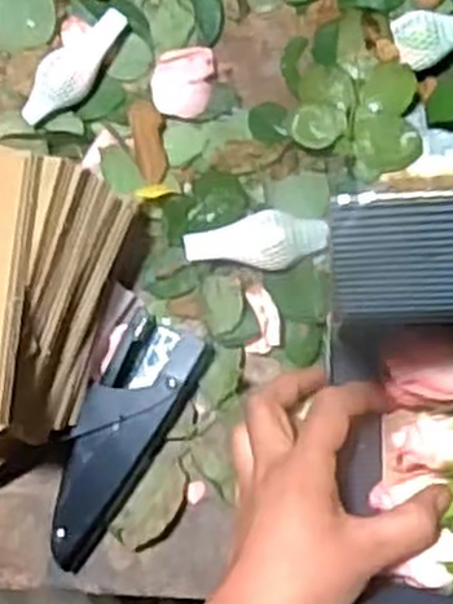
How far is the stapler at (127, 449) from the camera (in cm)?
54.3
